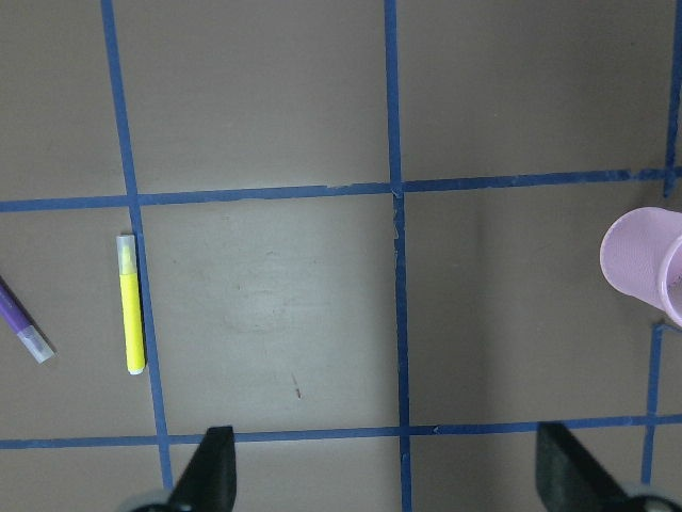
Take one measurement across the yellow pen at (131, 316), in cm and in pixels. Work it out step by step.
True span ≈ 13.2 cm
Opposite edges: (125, 235), (136, 373)
Apparent span = sqrt((136 - 125)^2 + (373 - 235)^2) = 138 px
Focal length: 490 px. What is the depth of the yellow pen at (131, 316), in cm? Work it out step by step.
Depth = focal length * true span / apparent span = 490 * 13.2 / 138 = 46.9 cm
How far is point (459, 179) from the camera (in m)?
0.45
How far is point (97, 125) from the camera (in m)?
0.44
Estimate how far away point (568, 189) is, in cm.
44.4
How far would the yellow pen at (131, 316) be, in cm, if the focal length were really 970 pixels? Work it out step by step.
Depth = focal length * true span / apparent span = 970 * 13.2 / 138 = 92.8 cm
